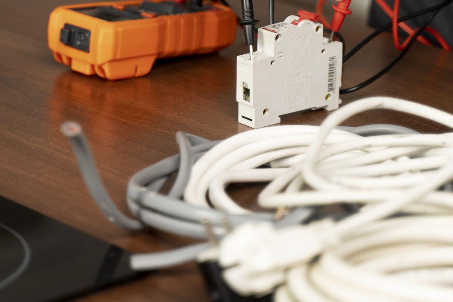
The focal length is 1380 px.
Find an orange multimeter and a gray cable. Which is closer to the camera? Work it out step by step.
Orange multimeter: at (139, 32), depth ≈ 112.2 cm
Gray cable: at (173, 201), depth ≈ 86.7 cm
Compare the depths: 86.7 < 112.2
Closer to the camera: gray cable
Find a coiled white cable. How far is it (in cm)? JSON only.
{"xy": [382, 185], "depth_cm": 84.3}
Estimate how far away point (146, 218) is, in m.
0.875
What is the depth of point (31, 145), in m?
1.009
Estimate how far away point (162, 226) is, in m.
0.866
